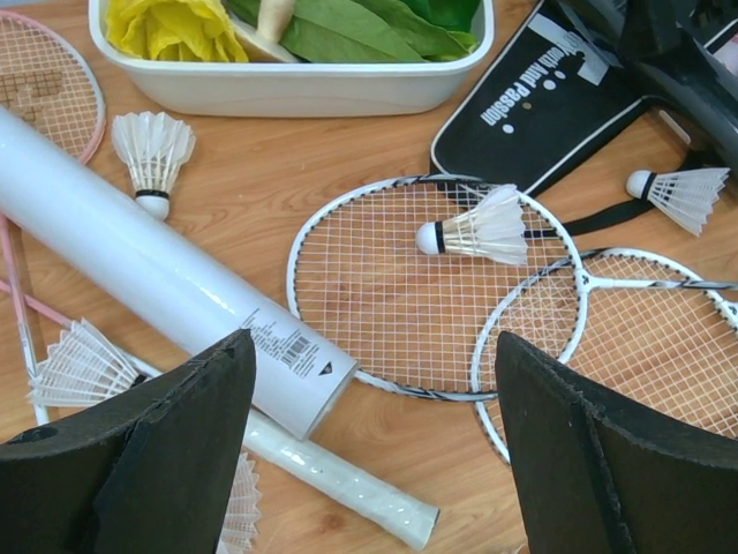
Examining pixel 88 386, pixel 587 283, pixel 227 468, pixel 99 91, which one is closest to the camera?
pixel 227 468

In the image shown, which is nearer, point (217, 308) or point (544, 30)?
point (217, 308)

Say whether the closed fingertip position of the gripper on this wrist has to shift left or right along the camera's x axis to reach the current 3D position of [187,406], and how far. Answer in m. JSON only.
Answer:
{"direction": "left", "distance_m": 0.036}

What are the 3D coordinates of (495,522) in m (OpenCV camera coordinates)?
(0.090, 0.174, 0.348)

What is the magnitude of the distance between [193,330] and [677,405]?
0.376 m

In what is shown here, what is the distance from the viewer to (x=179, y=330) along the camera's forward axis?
1.092ft

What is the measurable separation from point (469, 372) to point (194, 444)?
1.035 feet

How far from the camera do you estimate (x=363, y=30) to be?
45.1 centimetres

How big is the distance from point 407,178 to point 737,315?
0.308 meters

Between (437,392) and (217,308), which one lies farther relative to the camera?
(437,392)

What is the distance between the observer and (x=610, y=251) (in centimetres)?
43.9

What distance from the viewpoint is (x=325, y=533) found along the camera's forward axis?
0.338m

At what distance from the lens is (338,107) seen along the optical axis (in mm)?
472

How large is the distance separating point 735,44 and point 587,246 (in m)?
0.351

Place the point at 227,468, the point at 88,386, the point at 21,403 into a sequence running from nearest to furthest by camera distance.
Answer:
the point at 227,468 < the point at 88,386 < the point at 21,403

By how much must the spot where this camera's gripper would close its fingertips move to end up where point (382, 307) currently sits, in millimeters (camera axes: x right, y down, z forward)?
(9, 6, 262)

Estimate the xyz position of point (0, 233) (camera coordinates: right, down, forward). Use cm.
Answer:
(-29.3, -3.4, 39.9)

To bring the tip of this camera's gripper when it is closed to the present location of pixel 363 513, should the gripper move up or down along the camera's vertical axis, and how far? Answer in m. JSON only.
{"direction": "down", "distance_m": 0.137}

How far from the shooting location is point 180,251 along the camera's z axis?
14.00 inches

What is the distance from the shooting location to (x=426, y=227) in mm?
399

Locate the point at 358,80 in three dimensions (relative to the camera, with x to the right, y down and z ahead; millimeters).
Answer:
(-9, -169, 430)

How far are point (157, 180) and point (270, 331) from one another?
18.4cm

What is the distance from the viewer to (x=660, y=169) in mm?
500

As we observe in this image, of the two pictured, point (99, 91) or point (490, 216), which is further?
point (99, 91)

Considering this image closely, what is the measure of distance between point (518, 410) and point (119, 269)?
0.996ft

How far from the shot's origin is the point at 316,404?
0.312 metres

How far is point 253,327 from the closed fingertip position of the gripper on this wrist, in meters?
0.194
